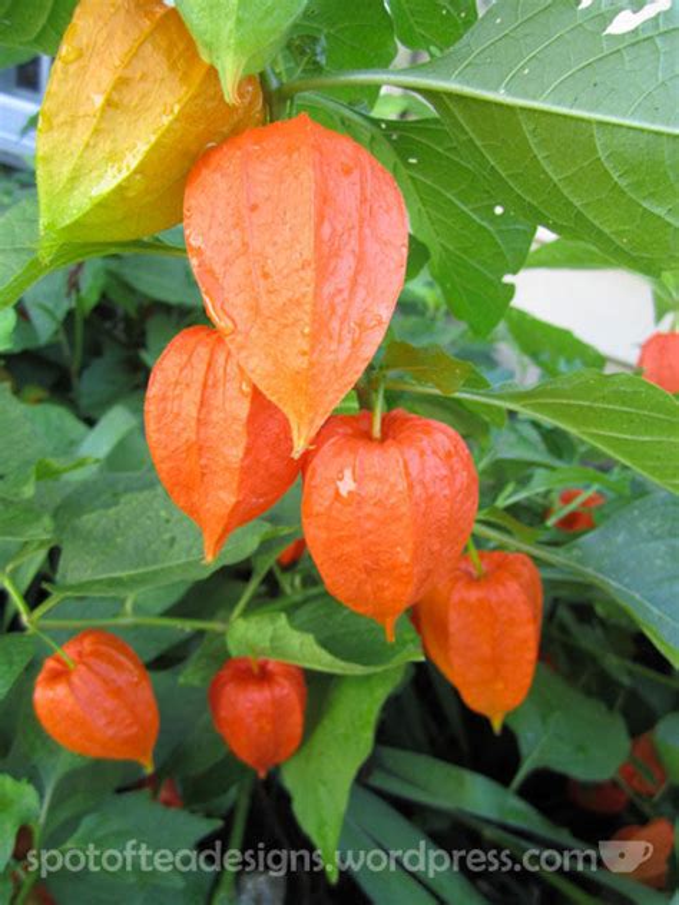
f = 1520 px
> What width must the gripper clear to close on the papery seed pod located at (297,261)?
38 mm
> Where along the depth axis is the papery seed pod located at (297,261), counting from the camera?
273 mm
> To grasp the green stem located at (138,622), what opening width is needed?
3 mm
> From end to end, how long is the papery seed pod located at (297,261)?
59 mm
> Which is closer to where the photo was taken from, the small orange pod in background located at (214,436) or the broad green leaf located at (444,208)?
the small orange pod in background
